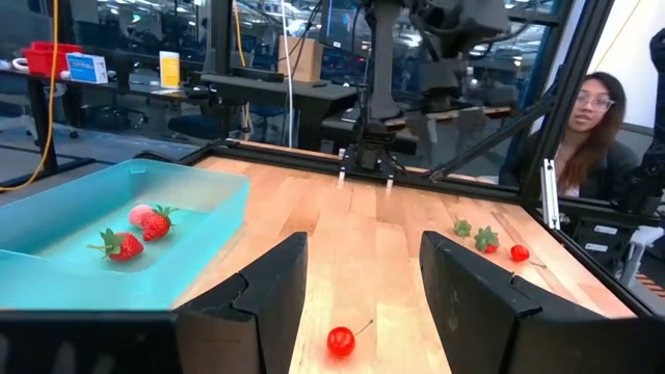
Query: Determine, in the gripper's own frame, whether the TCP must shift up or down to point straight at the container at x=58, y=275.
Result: down
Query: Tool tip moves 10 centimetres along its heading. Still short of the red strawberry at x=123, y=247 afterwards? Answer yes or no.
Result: yes
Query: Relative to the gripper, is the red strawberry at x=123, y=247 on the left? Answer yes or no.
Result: yes
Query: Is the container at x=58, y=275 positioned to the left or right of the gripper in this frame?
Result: left
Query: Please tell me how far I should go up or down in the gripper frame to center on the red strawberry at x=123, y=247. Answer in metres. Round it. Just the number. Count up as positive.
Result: -0.13
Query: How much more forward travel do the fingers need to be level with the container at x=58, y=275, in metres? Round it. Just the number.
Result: 0.13
